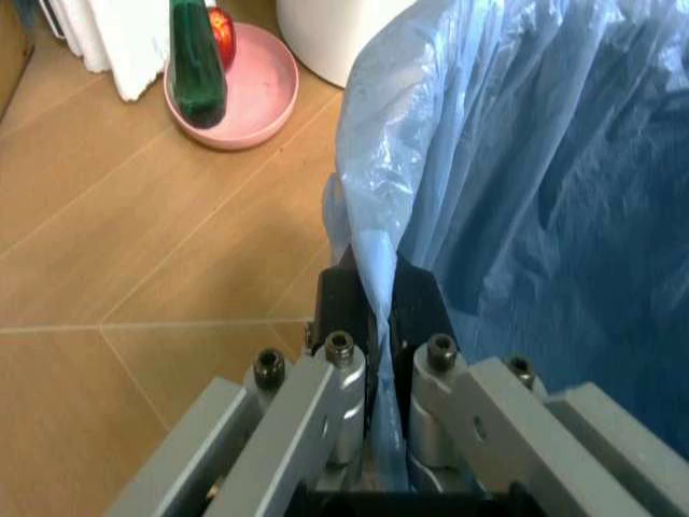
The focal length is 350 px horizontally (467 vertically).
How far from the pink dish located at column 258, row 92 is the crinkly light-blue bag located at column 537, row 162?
Approx. 50 centimetres.
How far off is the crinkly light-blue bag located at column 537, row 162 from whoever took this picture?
Approx. 19 centimetres.
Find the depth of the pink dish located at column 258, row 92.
Approx. 59 centimetres.
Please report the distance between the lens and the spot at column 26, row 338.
Approx. 41 centimetres.
